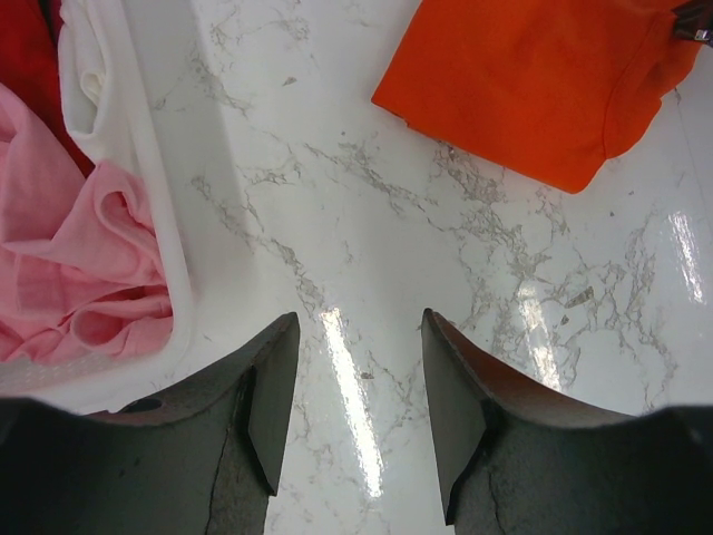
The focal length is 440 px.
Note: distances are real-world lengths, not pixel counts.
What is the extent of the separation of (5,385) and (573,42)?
466mm

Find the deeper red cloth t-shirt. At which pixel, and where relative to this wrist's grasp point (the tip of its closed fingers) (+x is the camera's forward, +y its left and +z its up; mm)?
[22,67], offset (101, 195, 135)

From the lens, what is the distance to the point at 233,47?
0.360m

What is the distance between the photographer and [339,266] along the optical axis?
0.359 meters

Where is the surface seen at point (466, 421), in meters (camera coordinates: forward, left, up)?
(0.088, -0.021, -0.031)

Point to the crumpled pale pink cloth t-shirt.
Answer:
(67,256)

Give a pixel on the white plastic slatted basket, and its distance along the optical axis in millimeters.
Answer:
[167,234], 257 millimeters

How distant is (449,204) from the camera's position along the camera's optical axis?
1.159 ft

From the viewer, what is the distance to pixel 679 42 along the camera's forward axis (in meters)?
0.300

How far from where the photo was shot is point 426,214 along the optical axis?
35.4cm

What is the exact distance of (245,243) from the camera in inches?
14.26

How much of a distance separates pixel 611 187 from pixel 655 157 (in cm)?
4.2

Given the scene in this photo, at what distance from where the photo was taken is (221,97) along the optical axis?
36.1 cm

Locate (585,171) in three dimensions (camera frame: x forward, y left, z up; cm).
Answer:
(31.9, -16.4, 7.2)

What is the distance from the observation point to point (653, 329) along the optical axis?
0.346m

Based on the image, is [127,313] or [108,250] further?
[127,313]

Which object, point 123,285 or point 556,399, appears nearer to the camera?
point 556,399

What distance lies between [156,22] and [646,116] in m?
0.395

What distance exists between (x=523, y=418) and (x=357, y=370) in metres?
0.301

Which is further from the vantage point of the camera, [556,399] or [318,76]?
[318,76]
